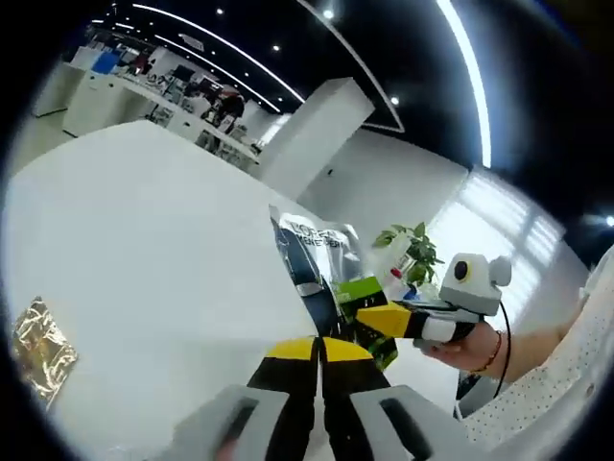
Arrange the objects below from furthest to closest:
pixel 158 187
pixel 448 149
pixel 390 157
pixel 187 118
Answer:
pixel 390 157 > pixel 448 149 > pixel 187 118 > pixel 158 187

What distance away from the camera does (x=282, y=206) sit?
859 millimetres

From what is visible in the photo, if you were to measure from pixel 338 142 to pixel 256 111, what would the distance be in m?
3.597

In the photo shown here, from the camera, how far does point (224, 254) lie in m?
0.278

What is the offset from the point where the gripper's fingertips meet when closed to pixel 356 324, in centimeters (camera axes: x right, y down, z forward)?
(4.0, 2.3, 4.7)

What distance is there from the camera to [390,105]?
2.282 meters

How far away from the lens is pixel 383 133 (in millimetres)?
3223

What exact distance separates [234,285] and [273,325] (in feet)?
0.229

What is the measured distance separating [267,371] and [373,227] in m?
2.844

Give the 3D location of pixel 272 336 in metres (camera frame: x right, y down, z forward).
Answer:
(-0.048, 0.106, 0.210)

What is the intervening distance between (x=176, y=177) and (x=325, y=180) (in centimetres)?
346.2

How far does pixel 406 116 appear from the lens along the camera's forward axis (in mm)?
2425

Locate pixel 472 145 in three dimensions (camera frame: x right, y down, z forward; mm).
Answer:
(2085, -1299, 1853)

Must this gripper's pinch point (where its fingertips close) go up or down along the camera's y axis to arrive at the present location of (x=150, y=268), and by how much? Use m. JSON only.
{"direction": "up", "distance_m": 0.025}

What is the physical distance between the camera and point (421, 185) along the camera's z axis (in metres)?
2.511

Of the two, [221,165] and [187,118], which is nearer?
[221,165]

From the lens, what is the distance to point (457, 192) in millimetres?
2172

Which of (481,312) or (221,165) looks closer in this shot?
(481,312)

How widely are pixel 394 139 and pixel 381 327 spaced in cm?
368.6

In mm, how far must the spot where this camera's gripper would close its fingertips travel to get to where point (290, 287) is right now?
214

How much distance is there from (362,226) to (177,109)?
2904 millimetres

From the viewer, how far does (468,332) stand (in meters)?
0.149

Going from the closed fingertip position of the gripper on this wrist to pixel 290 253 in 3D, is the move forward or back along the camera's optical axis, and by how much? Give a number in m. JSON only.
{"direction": "forward", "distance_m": 0.039}

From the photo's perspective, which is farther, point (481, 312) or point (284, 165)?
point (284, 165)

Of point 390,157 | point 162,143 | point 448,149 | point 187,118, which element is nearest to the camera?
point 162,143

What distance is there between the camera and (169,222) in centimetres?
23.2

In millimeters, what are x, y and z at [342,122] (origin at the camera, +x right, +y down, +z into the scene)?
(404, -1773, 2585)
